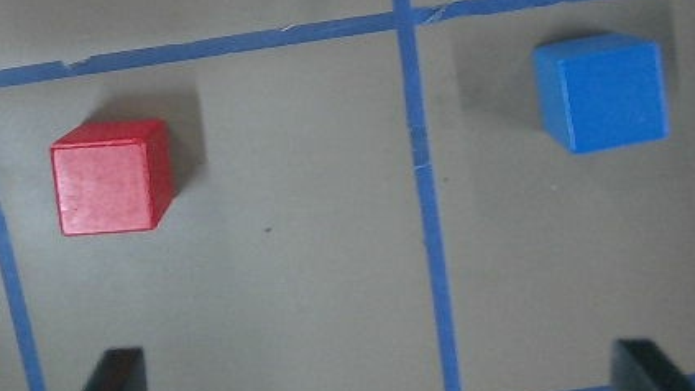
- How far forward is the red block at x=114, y=188, measured from the fingertips along where the gripper points?
- around 220 mm
- Is the blue block at x=600, y=84 less than 500 mm from the gripper's fingertips?
- yes
- Does the end effector have to travel left to line up with the red block at x=114, y=188?
- yes
